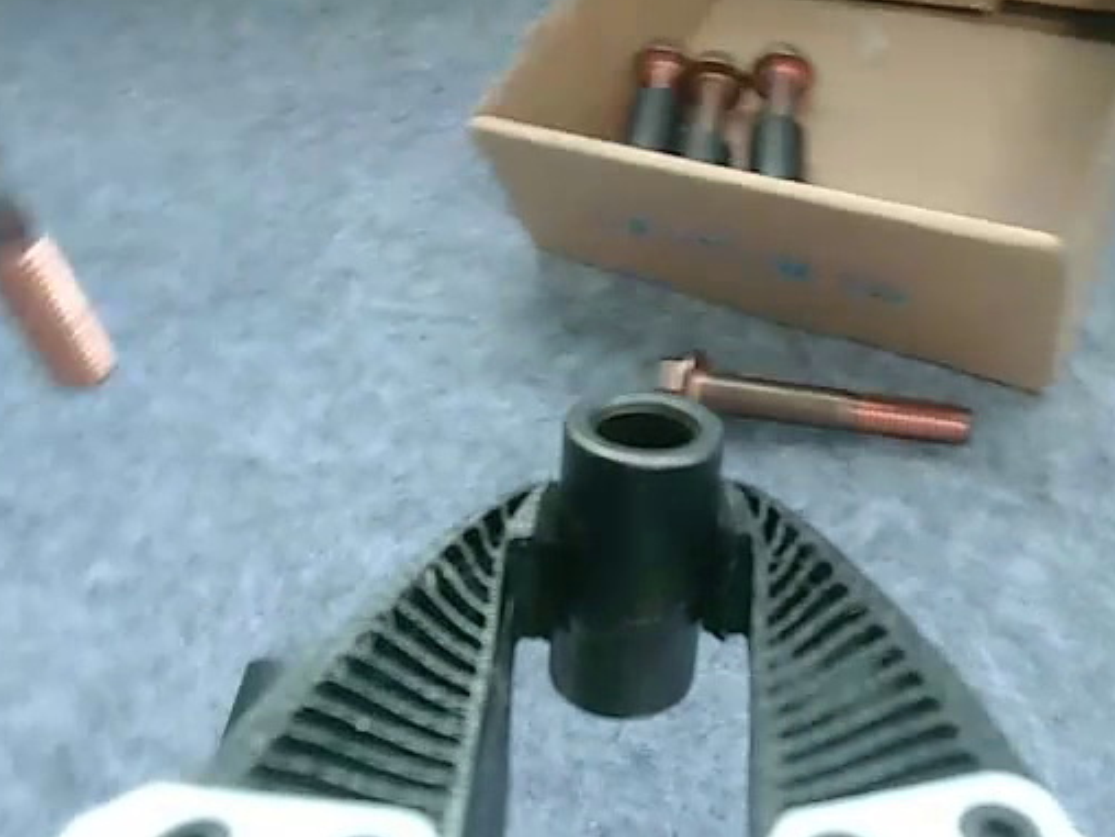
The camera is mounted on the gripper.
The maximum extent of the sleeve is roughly 3.6 cm.
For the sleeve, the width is 2.1 cm.
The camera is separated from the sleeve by 10.9 cm.
